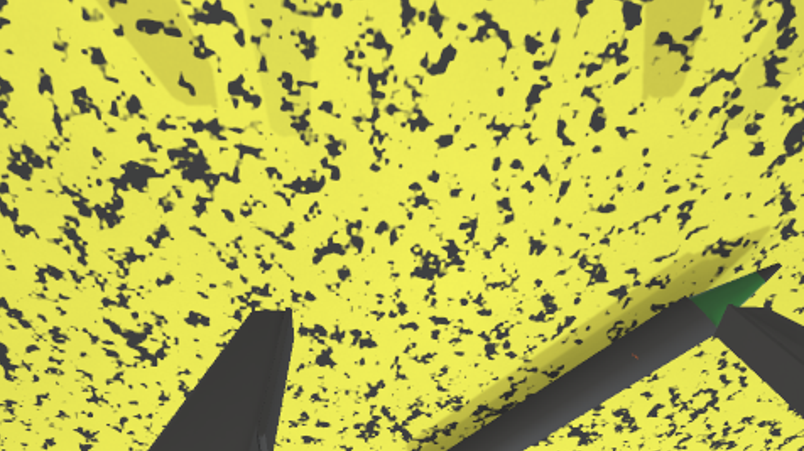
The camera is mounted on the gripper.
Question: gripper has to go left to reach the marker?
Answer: no

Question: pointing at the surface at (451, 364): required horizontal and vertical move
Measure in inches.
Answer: 0.1 inches left, 1.4 inches down

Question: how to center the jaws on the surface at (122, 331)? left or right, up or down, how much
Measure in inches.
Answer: 3.7 inches left, 0.9 inches down

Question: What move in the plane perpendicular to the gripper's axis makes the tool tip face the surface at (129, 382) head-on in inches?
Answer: 3.8 inches left, 1.6 inches down

